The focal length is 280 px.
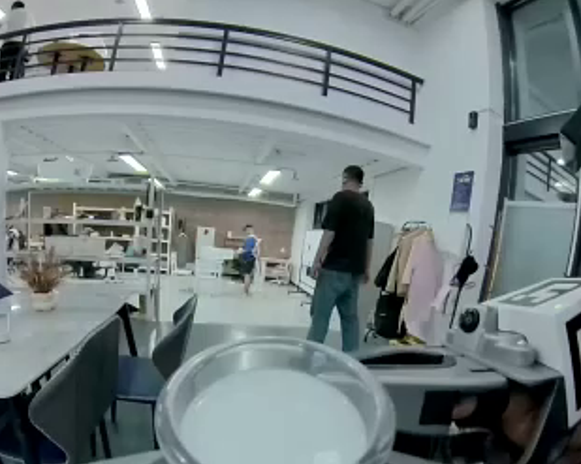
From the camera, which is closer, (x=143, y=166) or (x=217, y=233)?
(x=143, y=166)

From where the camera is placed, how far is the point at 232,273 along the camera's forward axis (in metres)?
5.910

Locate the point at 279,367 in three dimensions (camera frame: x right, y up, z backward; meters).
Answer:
(-0.004, -0.047, -0.091)

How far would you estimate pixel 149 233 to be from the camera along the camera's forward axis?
2969mm

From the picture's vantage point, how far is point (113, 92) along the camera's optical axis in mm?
2824

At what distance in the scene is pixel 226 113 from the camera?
10.341 ft

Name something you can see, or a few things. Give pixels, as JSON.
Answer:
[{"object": "small clear cup", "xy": [273, 449]}]

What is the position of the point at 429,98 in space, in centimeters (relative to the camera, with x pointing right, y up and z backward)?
(186.4, 188.4, -373.6)

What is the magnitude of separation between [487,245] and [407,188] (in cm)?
151.8

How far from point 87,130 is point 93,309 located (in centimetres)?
422.9

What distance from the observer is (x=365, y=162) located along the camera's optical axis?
4792 mm

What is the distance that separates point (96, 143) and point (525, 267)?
20.780ft

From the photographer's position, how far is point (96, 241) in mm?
2883

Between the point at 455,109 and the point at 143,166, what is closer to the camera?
the point at 455,109

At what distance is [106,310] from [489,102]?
382.0 centimetres

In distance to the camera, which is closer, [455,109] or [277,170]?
[455,109]

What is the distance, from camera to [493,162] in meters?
2.767

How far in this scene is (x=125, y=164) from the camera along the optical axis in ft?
16.481
